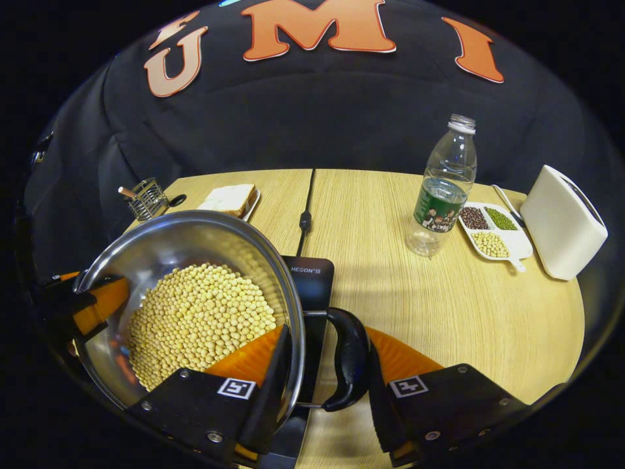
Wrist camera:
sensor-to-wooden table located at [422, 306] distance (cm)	23.9
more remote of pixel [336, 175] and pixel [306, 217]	pixel [336, 175]
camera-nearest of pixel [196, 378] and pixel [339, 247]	pixel [196, 378]
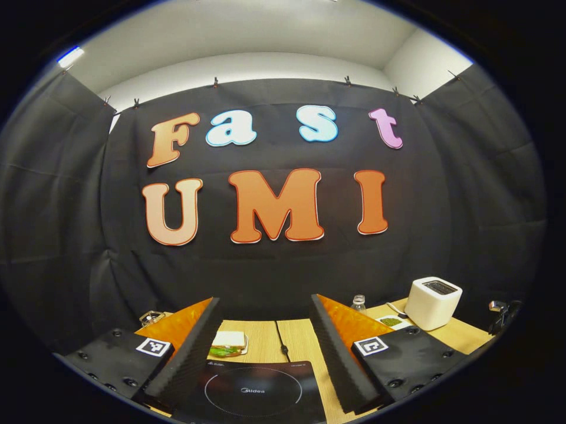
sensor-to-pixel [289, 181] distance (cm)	65.5
